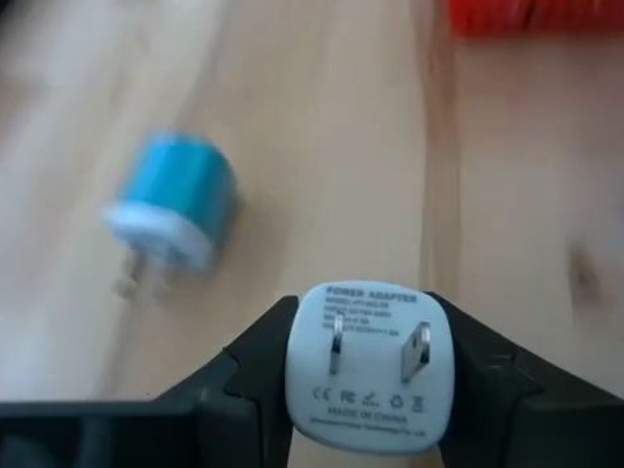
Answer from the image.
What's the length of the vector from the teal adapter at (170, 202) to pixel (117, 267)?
4.4 centimetres
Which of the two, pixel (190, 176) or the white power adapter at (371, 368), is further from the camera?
pixel (190, 176)
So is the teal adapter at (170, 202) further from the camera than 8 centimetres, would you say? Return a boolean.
true
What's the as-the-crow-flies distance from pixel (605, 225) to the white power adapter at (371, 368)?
10.2 centimetres
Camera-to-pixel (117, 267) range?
15.2 centimetres
